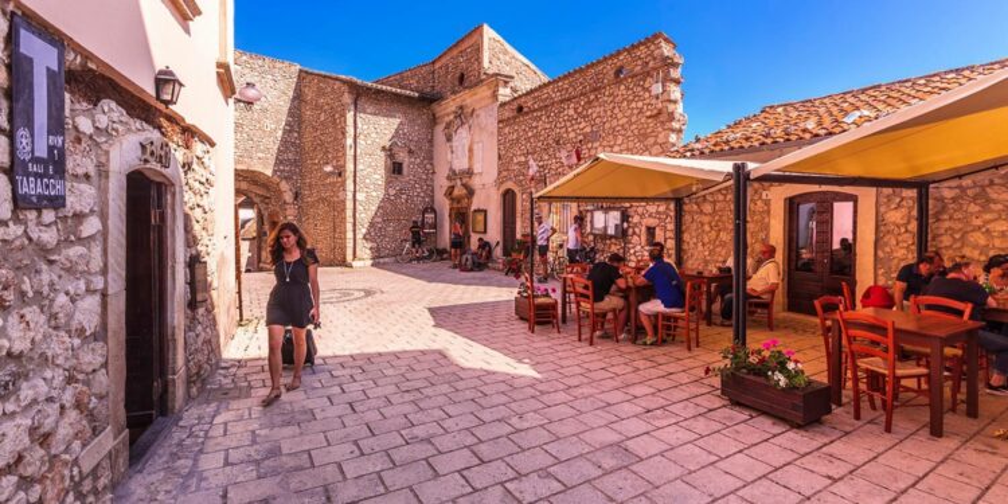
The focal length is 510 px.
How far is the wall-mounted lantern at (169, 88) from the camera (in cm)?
339.5
